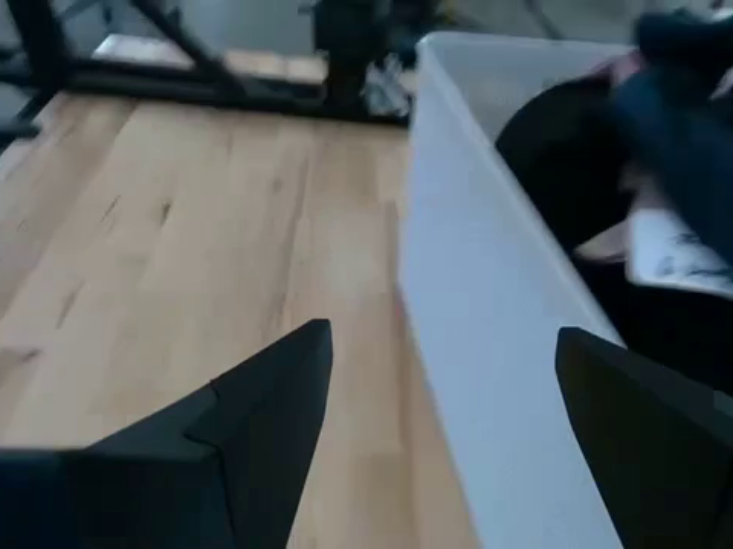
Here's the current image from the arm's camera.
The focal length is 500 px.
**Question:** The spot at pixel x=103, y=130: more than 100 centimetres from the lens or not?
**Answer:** no

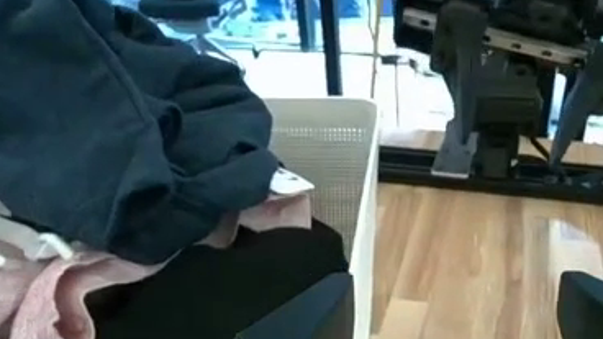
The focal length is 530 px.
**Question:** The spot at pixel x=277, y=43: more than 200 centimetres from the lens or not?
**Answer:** yes

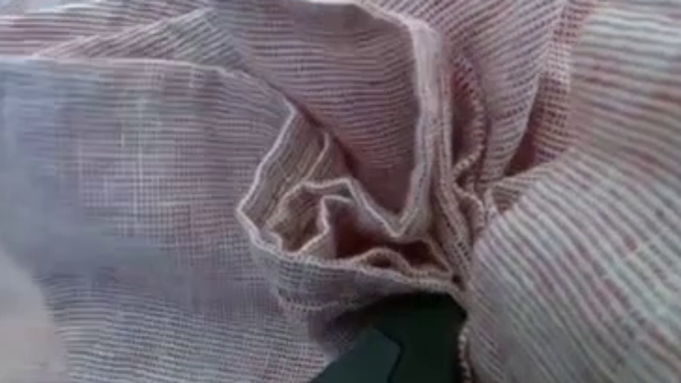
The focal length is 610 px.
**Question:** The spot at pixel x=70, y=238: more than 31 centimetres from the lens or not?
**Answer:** no

